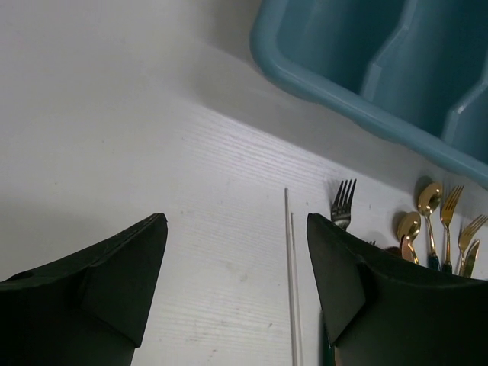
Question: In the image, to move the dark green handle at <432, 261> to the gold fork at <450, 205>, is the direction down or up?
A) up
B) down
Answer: A) up

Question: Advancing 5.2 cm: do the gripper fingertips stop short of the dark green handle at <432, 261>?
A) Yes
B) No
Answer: A) Yes

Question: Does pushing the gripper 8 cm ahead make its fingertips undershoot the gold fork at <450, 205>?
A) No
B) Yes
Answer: B) Yes

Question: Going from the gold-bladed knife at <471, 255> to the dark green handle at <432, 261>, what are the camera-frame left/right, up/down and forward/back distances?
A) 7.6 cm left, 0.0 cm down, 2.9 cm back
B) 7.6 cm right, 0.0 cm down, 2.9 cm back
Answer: A) 7.6 cm left, 0.0 cm down, 2.9 cm back

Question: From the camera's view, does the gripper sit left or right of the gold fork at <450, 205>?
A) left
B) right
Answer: A) left

